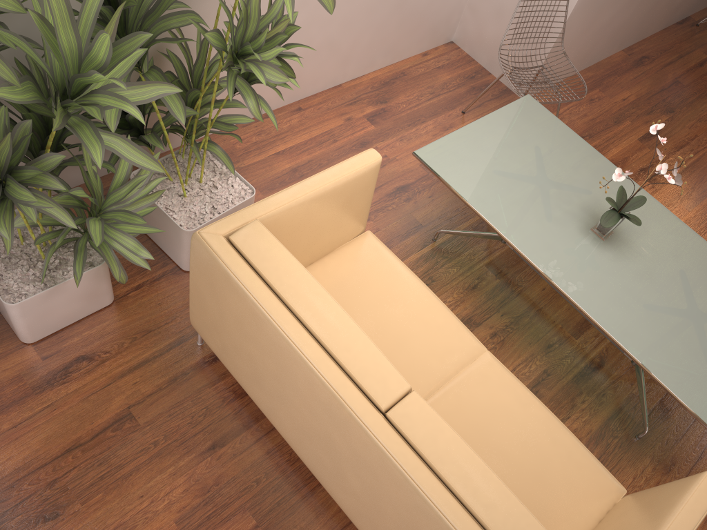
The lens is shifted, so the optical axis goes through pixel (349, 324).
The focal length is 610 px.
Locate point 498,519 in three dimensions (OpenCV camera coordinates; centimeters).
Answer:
(43, 56, 173)

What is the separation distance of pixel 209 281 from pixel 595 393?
203 cm

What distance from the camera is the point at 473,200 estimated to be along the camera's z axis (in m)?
2.79

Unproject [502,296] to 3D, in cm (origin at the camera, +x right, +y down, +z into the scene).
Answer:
(83, -15, 328)

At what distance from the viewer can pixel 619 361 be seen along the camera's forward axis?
322 cm

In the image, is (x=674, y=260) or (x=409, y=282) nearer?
(x=409, y=282)

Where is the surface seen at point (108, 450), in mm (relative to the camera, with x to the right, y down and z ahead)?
(-952, 501, 2406)

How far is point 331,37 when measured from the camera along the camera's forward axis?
3523 mm

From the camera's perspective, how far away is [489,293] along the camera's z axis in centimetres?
327

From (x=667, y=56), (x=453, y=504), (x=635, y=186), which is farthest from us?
(x=667, y=56)

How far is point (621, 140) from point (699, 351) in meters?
2.22

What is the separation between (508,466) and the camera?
7.48 ft

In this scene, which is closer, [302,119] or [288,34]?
[288,34]

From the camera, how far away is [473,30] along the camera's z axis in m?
4.29

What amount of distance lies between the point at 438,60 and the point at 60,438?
348 centimetres

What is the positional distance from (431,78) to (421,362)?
253 cm

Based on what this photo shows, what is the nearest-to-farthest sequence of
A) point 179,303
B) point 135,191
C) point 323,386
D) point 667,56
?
1. point 323,386
2. point 135,191
3. point 179,303
4. point 667,56

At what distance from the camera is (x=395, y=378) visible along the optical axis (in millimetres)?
1891

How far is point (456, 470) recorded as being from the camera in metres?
1.78

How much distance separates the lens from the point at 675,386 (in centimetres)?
248

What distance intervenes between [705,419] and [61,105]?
8.30 ft

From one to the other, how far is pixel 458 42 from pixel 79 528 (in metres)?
3.99
